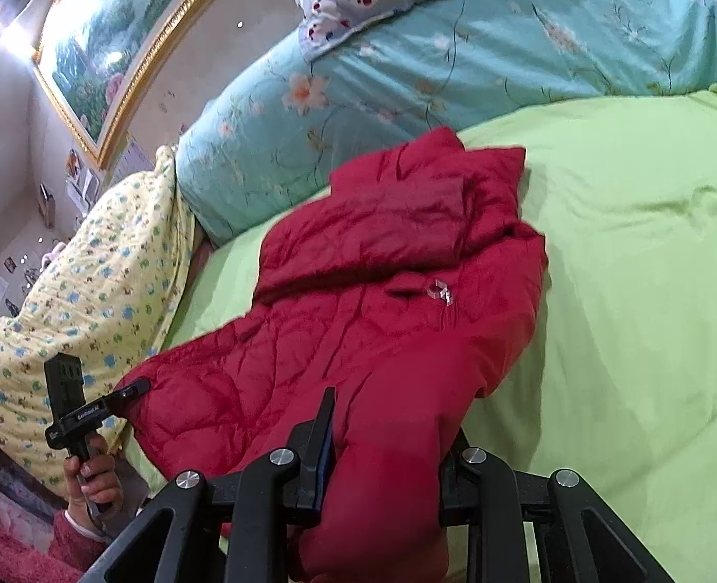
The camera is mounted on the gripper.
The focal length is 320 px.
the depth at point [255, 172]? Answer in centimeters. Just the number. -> 74.0
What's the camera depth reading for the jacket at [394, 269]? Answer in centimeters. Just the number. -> 35.9
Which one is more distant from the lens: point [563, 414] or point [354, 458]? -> point [563, 414]
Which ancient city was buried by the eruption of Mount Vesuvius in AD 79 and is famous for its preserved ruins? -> Pompeii
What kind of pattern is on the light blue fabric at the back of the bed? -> Flowers and thin branches
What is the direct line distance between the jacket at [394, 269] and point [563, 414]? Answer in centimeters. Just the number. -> 23.9
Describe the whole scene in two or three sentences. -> A red puffy jacket is being held by black grippers over a bed with a light green sheet. A hand at the lower left grips a black handheld device beside one end of the garment. Behind it are floral and patterned fabrics, and a gold-framed picture hangs on the wall.
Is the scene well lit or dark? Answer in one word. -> Lit
